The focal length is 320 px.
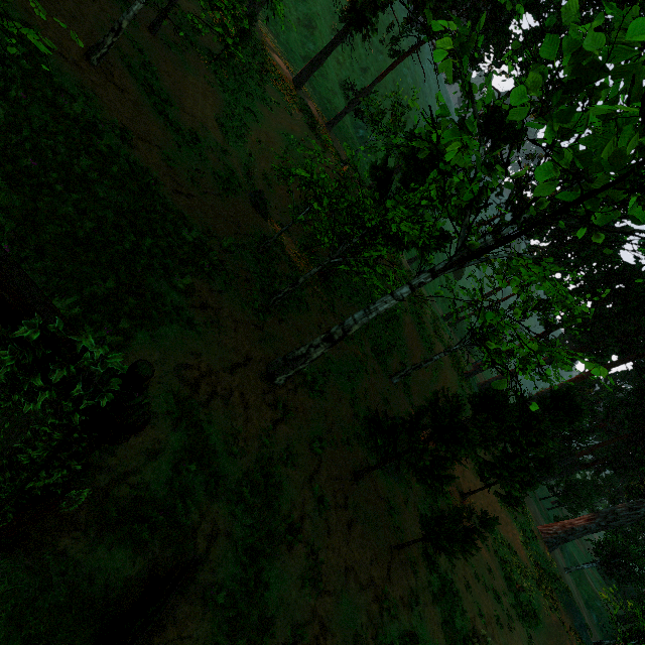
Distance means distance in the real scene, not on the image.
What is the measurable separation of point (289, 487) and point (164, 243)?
8.02 metres

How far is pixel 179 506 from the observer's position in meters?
6.09

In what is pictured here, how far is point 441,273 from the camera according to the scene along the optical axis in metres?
8.87

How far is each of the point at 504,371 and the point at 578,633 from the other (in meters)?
20.2

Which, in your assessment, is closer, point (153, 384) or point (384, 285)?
point (153, 384)

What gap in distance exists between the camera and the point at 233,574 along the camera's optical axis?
6539mm

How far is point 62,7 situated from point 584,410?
26.1m

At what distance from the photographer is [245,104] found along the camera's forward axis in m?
21.2

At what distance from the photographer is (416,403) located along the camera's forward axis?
25.3 metres

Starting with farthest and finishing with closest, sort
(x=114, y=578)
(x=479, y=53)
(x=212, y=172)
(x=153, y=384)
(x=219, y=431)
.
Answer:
(x=479, y=53) → (x=212, y=172) → (x=219, y=431) → (x=153, y=384) → (x=114, y=578)

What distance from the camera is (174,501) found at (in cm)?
608

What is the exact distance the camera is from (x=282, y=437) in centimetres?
973

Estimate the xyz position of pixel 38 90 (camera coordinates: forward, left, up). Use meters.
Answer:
(8.34, 7.33, 6.00)

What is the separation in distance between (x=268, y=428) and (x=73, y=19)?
50.1 feet

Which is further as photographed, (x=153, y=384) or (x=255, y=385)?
(x=255, y=385)

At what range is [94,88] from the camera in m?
10.6

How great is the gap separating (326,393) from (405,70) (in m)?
74.1

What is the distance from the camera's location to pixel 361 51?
5175 centimetres

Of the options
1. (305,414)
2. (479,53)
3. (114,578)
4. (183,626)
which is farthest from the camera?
(479,53)

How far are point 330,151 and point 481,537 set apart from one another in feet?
90.6

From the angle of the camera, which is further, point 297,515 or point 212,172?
point 212,172

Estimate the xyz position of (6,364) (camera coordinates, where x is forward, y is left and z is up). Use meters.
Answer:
(2.23, 2.18, -0.29)

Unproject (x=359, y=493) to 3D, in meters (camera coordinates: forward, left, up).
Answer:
(11.88, -1.35, -6.29)
